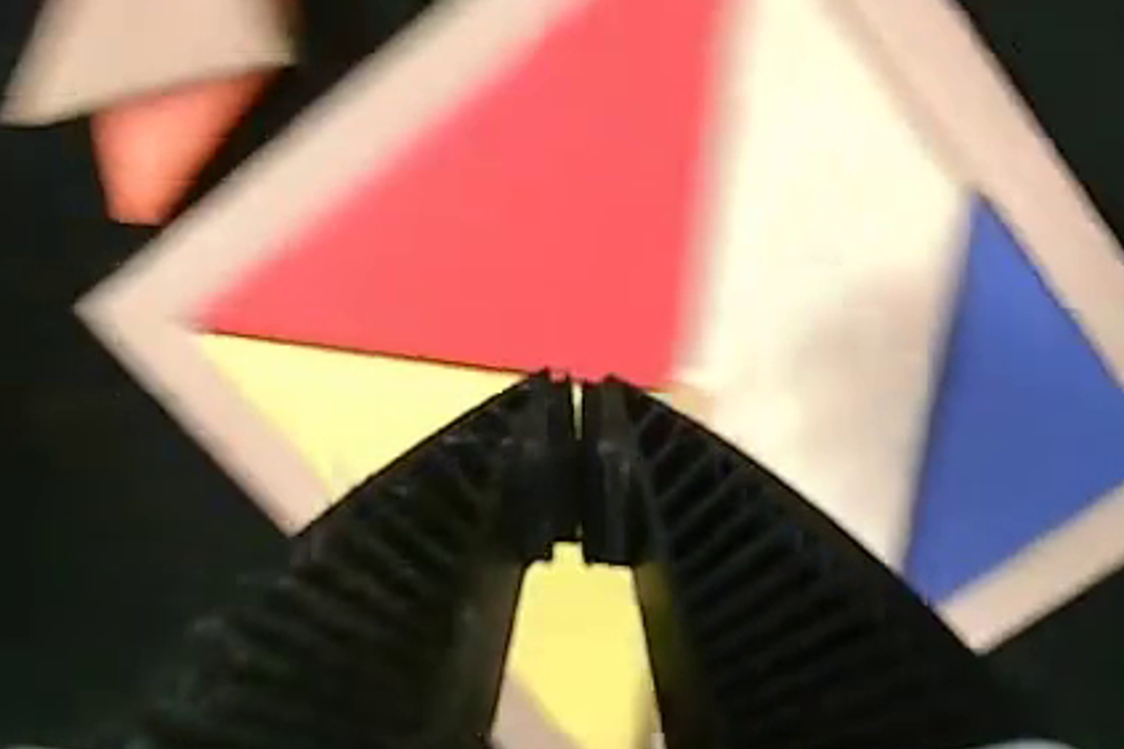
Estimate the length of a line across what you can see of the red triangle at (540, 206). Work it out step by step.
Real span: about 4.8 cm
Edge pixels: (460, 108), (671, 366)
Span in pixels = sqrt((671 - 460)^2 + (366 - 108)^2) = 333 px
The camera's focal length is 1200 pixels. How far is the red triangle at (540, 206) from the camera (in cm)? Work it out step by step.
Depth = focal length * real span / span in pixels = 1200 * 4.8 / 333 = 17.3 cm
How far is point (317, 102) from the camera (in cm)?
16.8
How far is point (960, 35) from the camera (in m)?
0.163
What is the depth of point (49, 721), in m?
0.199
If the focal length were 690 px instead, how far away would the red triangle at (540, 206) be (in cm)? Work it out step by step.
Depth = focal length * real span / span in pixels = 690 * 4.8 / 333 = 9.9 cm
